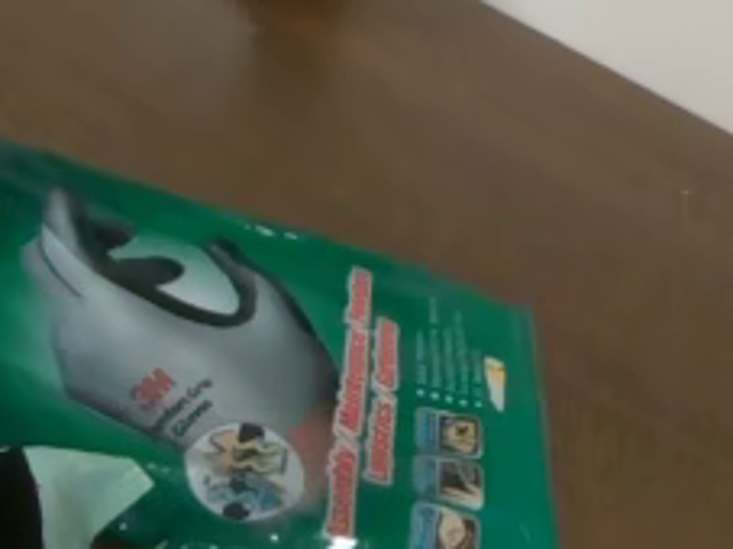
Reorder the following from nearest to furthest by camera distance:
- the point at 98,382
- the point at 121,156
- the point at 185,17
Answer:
1. the point at 98,382
2. the point at 121,156
3. the point at 185,17

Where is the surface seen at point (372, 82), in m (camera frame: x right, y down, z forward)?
(0.004, -0.093, 0.503)

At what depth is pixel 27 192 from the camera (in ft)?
1.123

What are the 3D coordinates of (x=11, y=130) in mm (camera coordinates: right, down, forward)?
(-124, -52, 391)

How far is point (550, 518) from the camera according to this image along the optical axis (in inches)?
12.21

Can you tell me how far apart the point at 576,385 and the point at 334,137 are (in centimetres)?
15.3

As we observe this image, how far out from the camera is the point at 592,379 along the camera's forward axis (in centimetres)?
39.0

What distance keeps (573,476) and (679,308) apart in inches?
5.00

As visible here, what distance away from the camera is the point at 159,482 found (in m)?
0.280

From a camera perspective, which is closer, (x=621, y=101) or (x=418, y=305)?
(x=418, y=305)

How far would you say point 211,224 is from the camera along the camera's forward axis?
0.360 m

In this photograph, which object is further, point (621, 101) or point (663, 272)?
point (621, 101)

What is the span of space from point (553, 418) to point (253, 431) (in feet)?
0.383

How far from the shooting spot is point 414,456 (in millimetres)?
308

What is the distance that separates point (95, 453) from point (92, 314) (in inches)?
1.85

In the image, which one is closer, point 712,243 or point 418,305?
point 418,305

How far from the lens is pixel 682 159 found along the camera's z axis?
55.2 centimetres

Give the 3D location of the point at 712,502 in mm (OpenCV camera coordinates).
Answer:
(120, 79, 361)

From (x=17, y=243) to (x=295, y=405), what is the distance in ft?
0.309

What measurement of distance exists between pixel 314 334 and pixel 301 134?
13.8 cm

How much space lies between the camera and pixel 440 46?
555 mm

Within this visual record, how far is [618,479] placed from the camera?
0.355m

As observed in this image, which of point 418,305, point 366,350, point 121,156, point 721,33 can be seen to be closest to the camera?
point 366,350
